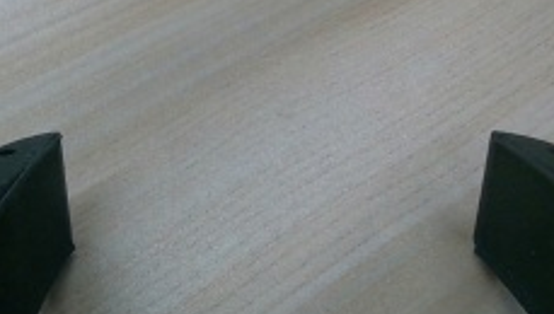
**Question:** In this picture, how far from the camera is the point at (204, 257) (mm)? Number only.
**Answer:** 107

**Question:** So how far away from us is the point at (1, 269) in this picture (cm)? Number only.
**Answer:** 6.7

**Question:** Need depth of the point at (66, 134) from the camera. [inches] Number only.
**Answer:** 4.6

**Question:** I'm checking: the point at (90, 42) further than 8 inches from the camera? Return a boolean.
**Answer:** False

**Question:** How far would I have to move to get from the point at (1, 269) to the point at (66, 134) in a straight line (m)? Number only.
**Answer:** 0.054

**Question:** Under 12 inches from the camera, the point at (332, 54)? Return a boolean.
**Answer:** True

